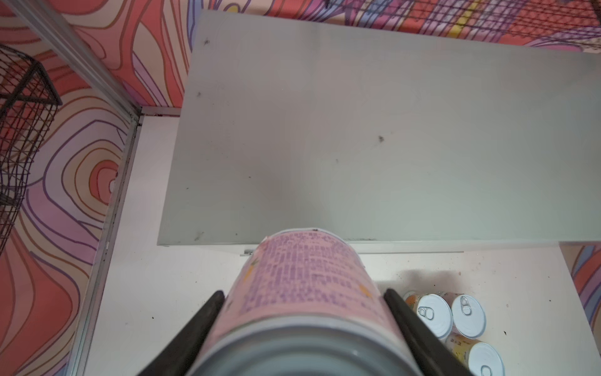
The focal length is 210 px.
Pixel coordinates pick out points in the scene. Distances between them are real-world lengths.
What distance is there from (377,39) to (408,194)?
0.521 feet

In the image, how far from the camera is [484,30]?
0.419 m

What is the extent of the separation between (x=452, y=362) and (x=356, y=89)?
19.1 centimetres

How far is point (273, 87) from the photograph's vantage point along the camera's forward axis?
0.615ft

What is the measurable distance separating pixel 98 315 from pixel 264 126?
52.2cm

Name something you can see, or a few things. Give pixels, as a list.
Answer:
- pink can (309, 266)

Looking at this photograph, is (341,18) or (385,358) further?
(341,18)

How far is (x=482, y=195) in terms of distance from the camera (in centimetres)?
17.9

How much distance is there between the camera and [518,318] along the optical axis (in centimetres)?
49.6

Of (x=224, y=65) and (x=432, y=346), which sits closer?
(x=432, y=346)

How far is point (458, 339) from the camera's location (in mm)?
444

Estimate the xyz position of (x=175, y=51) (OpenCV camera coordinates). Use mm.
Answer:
(-266, -260, 438)

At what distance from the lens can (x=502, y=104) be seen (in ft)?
0.702

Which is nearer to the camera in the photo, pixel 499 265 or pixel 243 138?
pixel 243 138

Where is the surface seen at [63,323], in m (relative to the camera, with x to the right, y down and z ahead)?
(-0.467, 0.252, 0.409)

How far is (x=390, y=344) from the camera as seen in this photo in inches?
2.44

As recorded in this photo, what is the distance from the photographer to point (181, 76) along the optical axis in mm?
495

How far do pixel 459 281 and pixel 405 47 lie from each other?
528 mm
